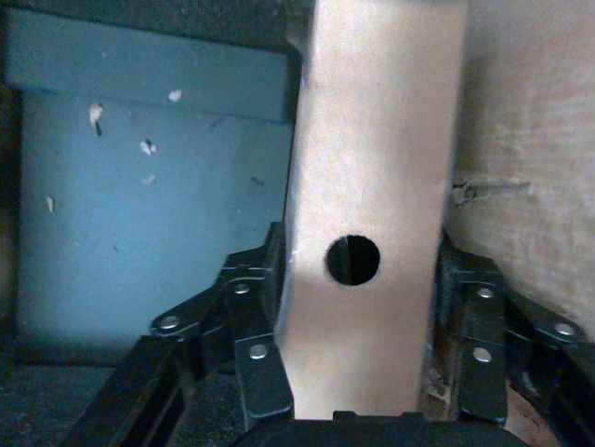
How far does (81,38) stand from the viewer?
8.69 inches

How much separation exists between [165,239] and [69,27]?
0.397ft

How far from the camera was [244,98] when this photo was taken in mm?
232

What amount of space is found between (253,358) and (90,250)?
0.647ft

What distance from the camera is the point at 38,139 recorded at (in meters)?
0.24

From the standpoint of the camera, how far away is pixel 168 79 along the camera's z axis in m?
0.23

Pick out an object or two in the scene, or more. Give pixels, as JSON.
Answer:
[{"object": "box", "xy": [369, 168]}, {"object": "carton wall", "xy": [588, 185]}]

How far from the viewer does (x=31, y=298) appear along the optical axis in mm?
254

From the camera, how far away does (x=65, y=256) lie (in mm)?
251

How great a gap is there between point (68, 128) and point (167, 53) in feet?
0.23

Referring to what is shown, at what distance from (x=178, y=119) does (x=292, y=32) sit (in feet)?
0.26

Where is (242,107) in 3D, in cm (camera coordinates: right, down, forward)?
(-3.1, -6.5, 23.3)

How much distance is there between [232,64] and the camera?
0.23 m

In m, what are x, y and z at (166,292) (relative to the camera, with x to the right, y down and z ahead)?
(-0.079, 0.043, 0.257)

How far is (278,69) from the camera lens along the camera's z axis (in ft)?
0.75
